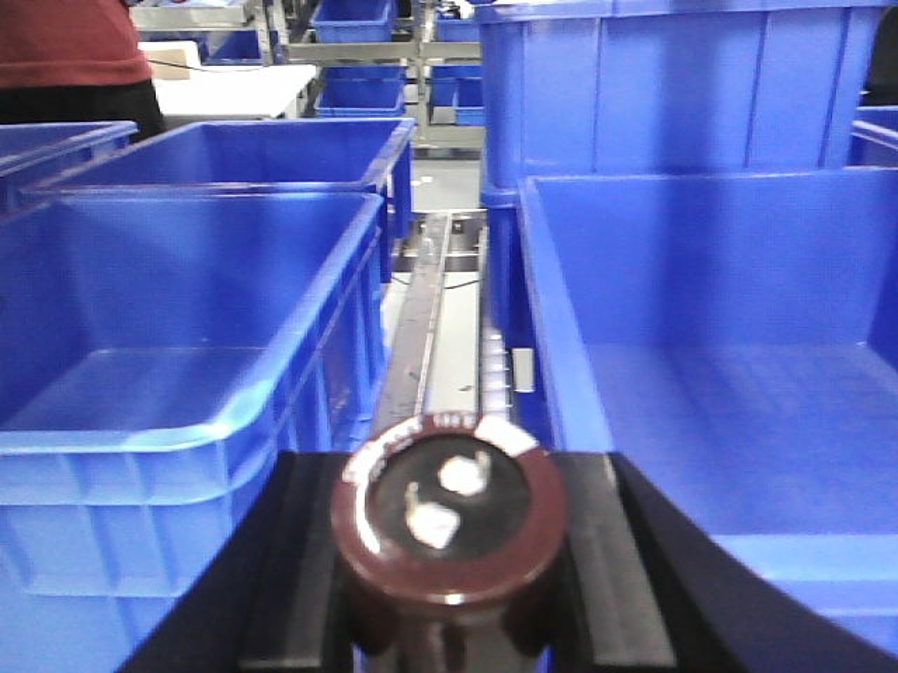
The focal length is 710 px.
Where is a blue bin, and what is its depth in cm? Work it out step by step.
Location: (599, 84)
Opposite edges: (485, 96), (865, 72)
Span in pixels = √((865 − 485)² + (96 − 72)²) = 381 px
Real span ≈ 32.2 cm
Depth = focal length × real span ÷ span in pixels = 710 × 32.2 ÷ 381 = 60.0 cm
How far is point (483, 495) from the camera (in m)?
0.091
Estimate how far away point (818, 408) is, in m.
0.567
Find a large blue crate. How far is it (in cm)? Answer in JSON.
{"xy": [194, 337], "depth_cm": 69.8}
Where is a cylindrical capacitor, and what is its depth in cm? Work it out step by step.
Location: (451, 504)
Opposite edges: (336, 542), (561, 542)
Span in pixels = 561 − 336 = 225 px
Real span ≈ 2.7 cm
Depth = focal length × real span ÷ span in pixels = 710 × 2.7 ÷ 225 = 8.5 cm
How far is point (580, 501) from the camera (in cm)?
10.4
